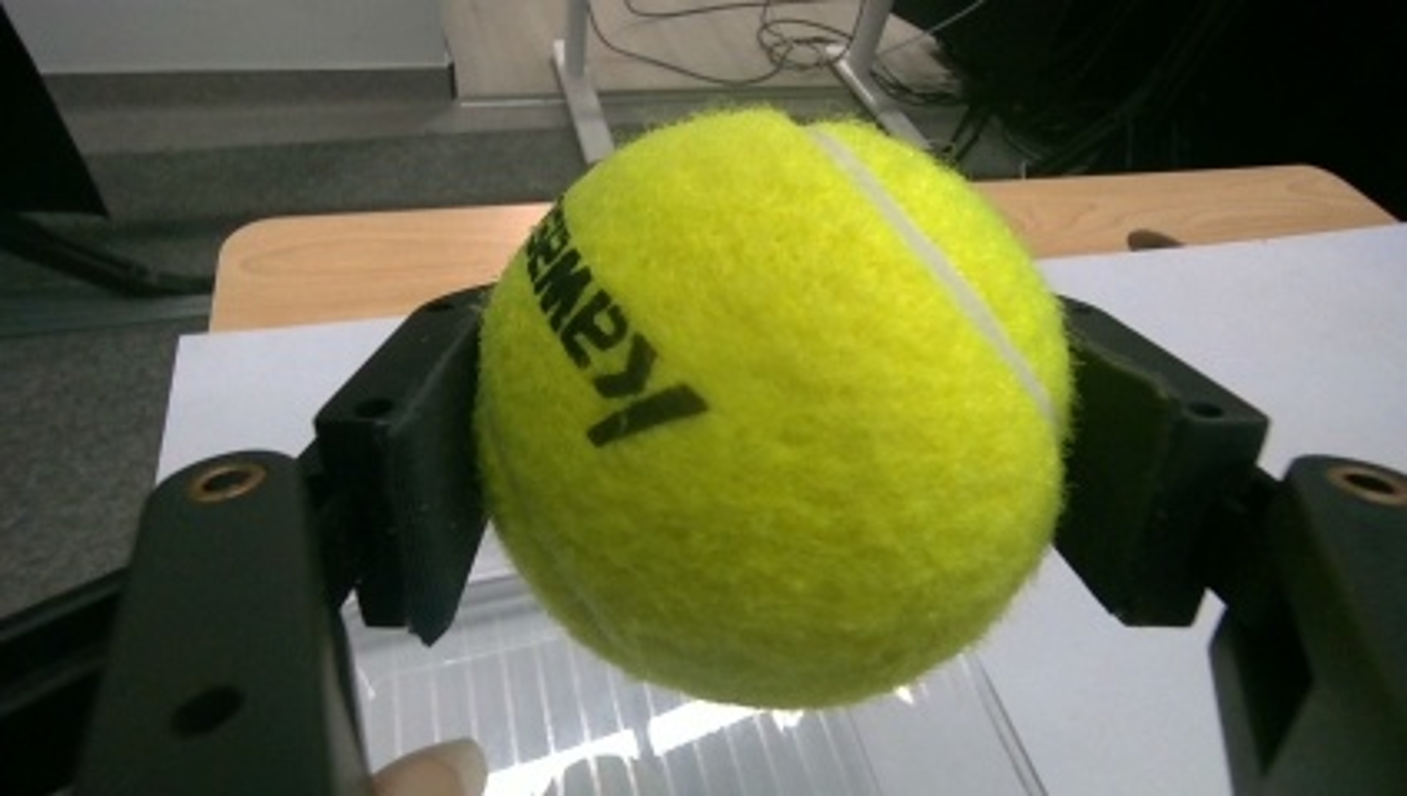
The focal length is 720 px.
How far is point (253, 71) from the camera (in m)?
1.47
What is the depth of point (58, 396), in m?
0.92
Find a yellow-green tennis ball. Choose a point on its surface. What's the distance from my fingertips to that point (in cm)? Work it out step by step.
Where the fingertips would meet: at (735, 367), depth ≈ 10.8 cm
Yellow-green tennis ball: at (774, 406), depth ≈ 5.1 cm
Forward = object depth - fingertip depth = 5.1 - 10.8 = -5.7 cm
Right of the fingertips ≈ 0.0 cm
Down from the fingertips ≈ 0.5 cm
Straight-line distance = √(forward² + right² + down²) = √((-5.7)² + 0.0² + 0.5²) = 5.7 cm
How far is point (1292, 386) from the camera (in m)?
0.37
